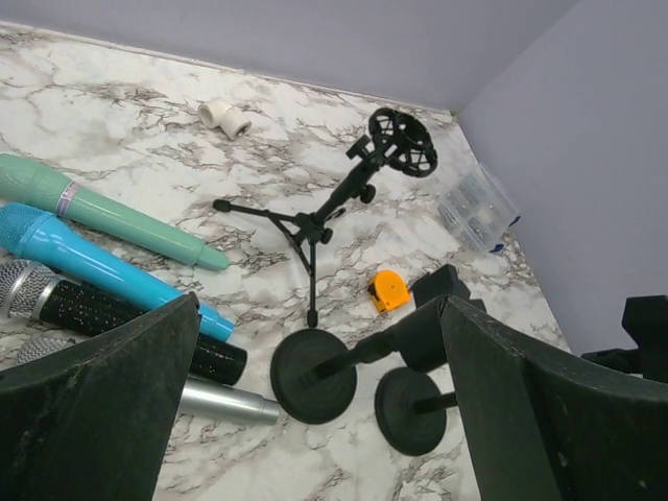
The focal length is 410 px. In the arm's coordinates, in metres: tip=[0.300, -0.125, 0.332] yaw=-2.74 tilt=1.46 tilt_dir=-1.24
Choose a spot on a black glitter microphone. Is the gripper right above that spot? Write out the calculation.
Black glitter microphone: at (33, 292)
Where the gripper would land: (160, 433)
Gap right in the image ≈ -0.129 m
Gap up in the image ≈ 0.091 m
Image right, in the arm's axes = (cos(yaw), sin(yaw)) = (cos(-2.74), sin(-2.74)) = (-0.920, -0.391)
Image up, in the arm's axes = (-sin(yaw), cos(yaw)) = (0.391, -0.920)
Move = gap right · image right + gap up · image up = -0.129 · (-0.920, -0.391) + 0.091 · (0.391, -0.920) = (0.154, -0.033) m
Target = tip + move = (0.300, -0.125) + (0.154, -0.033) = (0.454, -0.158) m
Distance to move = √(0.154² + (-0.033)²) = 0.157 m
Lined up (within 0.02 m)? 0.157 ≥ 0.02, so no
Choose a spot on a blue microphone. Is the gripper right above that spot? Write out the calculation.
Blue microphone: at (33, 234)
Where the gripper would land: (160, 433)
Gap right in the image ≈ -0.146 m
Gap up in the image ≈ 0.142 m
Image right, in the arm's axes = (cos(yaw), sin(yaw)) = (cos(-2.74), sin(-2.74)) = (-0.920, -0.391)
Image up, in the arm's axes = (-sin(yaw), cos(yaw)) = (0.391, -0.920)
Move = gap right · image right + gap up · image up = -0.146 · (-0.920, -0.391) + 0.142 · (0.391, -0.920) = (0.190, -0.074) m
Target = tip + move = (0.300, -0.125) + (0.190, -0.074) = (0.490, -0.199) m
Distance to move = √(0.190² + (-0.074)²) = 0.204 m
Lined up (within 0.02 m)? 0.204 ≥ 0.02, so no
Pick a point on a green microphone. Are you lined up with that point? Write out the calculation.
Green microphone: at (31, 183)
Where the gripper would land: (160, 433)
Gap right in the image ≈ -0.166 m
Gap up in the image ≈ 0.195 m
Image right, in the arm's axes = (cos(yaw), sin(yaw)) = (cos(-2.74), sin(-2.74)) = (-0.920, -0.391)
Image up, in the arm's axes = (-sin(yaw), cos(yaw)) = (0.391, -0.920)
Move = gap right · image right + gap up · image up = -0.166 · (-0.920, -0.391) + 0.195 · (0.391, -0.920) = (0.229, -0.114) m
Target = tip + move = (0.300, -0.125) + (0.229, -0.114) = (0.529, -0.239) m
Distance to move = √(0.229² + (-0.114)²) = 0.256 m
Lined up (within 0.02 m)? 0.256 ≥ 0.02, so no
